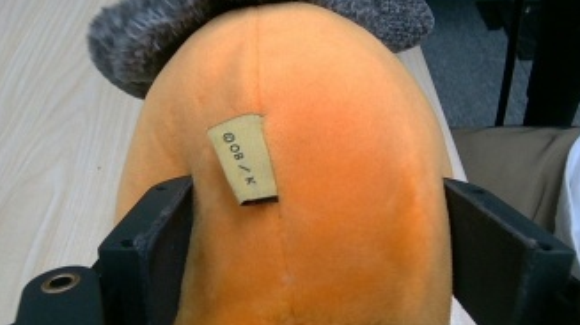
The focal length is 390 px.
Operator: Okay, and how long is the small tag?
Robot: It measures roughly 1.8 centimeters.
